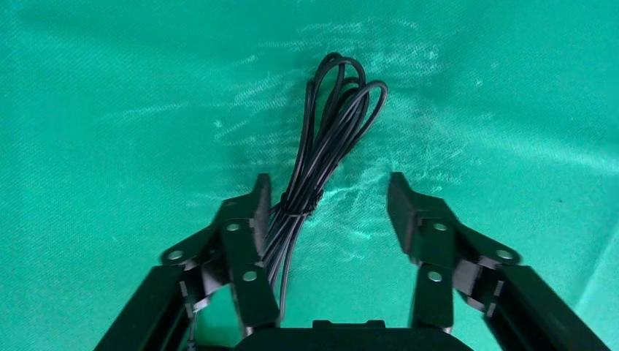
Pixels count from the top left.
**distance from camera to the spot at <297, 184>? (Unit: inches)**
From where the picture was taken, the spot at <297, 184> is about 6.5 in away.

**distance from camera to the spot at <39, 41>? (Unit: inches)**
From where the picture was taken, the spot at <39, 41> is about 5.6 in away.

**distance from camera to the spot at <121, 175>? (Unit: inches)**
From where the picture was taken, the spot at <121, 175> is about 6.4 in away.

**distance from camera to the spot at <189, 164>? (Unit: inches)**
From where the picture was taken, the spot at <189, 164> is about 6.5 in away.

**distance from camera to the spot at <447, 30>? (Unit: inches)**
From where the picture was taken, the spot at <447, 30> is about 6.1 in away.

